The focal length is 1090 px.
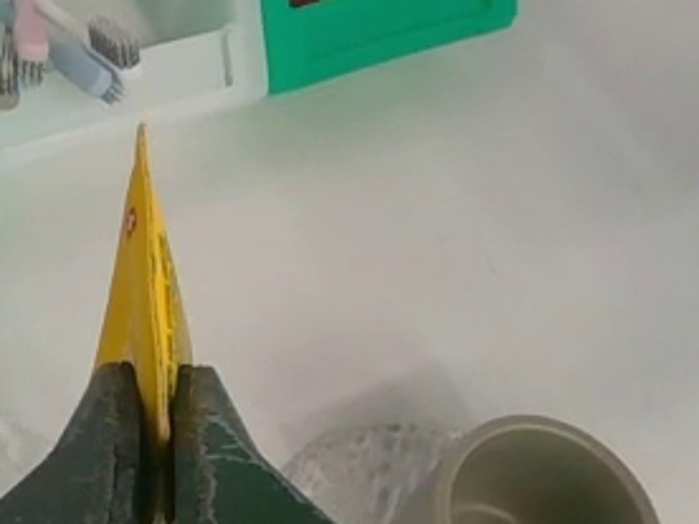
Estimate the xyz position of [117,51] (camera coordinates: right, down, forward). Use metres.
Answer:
(-0.072, -0.065, 0.331)

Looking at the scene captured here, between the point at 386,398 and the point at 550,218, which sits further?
the point at 550,218

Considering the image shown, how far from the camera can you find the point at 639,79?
1.669 ft

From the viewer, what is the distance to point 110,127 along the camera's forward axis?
0.360 meters

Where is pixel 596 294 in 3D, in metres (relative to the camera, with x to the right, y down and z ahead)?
(0.091, 0.013, 0.433)

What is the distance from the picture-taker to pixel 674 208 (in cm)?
47.1

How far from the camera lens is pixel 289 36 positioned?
393 mm

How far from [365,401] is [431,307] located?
0.161ft

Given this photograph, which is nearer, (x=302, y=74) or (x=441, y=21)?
(x=302, y=74)

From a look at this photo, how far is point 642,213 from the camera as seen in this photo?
464 millimetres

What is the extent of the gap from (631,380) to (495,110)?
0.417 feet

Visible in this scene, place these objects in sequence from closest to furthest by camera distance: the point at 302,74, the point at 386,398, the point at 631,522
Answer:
the point at 631,522
the point at 386,398
the point at 302,74

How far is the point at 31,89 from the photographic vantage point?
34.2 cm

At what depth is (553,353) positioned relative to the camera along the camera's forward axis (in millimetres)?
412

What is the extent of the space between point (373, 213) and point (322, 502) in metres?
0.120

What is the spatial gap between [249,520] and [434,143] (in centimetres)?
36.7

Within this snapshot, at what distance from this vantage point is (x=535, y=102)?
481 mm

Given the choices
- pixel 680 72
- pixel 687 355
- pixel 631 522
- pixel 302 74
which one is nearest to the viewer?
pixel 631 522

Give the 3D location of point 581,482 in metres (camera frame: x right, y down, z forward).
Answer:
(0.065, 0.064, 0.329)

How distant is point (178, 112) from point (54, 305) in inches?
3.17

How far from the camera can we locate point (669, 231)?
1.522 ft

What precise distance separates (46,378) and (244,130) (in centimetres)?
13.3

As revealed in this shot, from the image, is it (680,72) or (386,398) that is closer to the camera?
(386,398)
